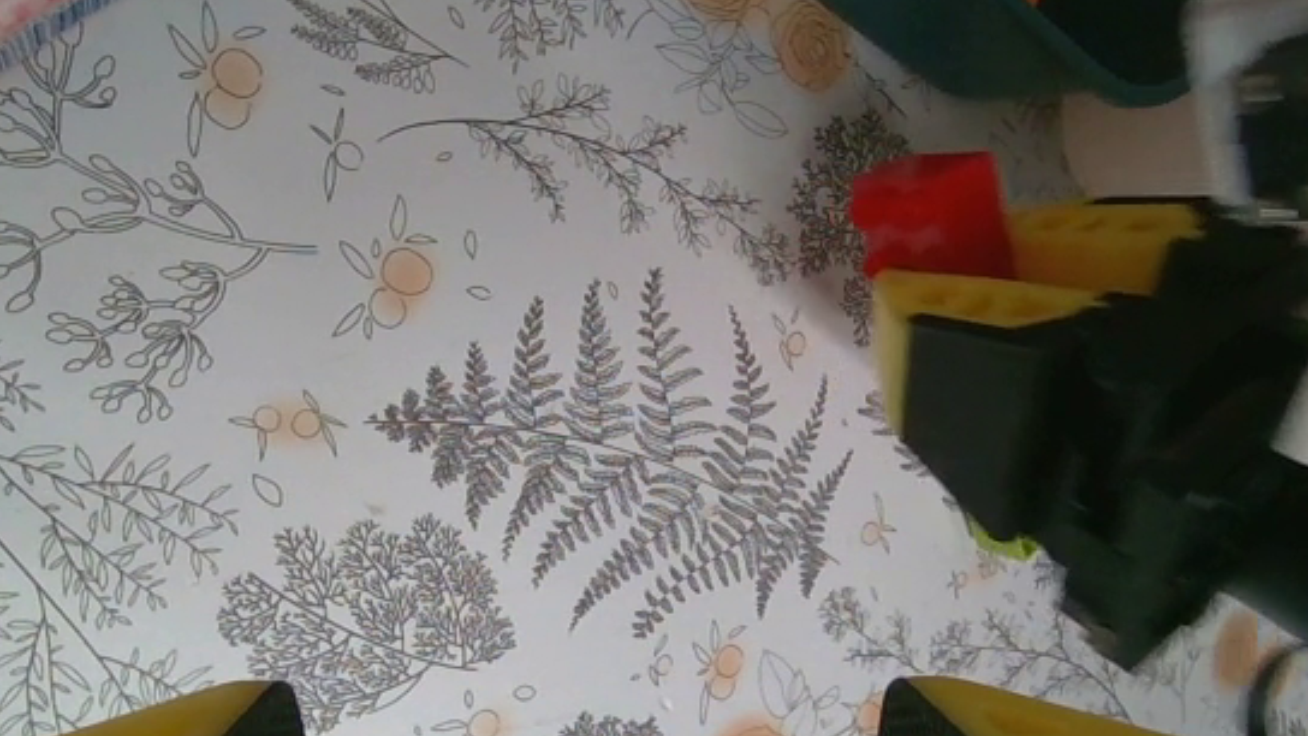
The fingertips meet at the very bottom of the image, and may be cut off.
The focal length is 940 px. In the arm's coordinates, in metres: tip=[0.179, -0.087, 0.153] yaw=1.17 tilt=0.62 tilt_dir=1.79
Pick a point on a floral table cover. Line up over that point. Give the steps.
Floral table cover: at (369, 330)
Going straight down, the gripper lands at: (275, 475)
Error right in the picture ~ 0.024 m
Error up in the picture ~ 0.033 m
Picture right, in the arm's axes = (cos(yaw), sin(yaw)) = (cos(1.17), sin(1.17)) = (0.390, 0.921)
Picture up, in the arm's axes = (-sin(yaw), cos(yaw)) = (-0.921, 0.390)
Move = error right * picture right + error up * picture up = 0.024 * (0.390, 0.921) + 0.033 * (-0.921, 0.390) = (-0.021, 0.035) m
Target = tip + move = (0.179, -0.087) + (-0.021, 0.035) = (0.158, -0.052) m
Length of the move = sqrt((-0.021)**2 + 0.035**2) = 0.041 m
Lined up before moving (within 0.02 m)? 0.041 >= 0.02, so no
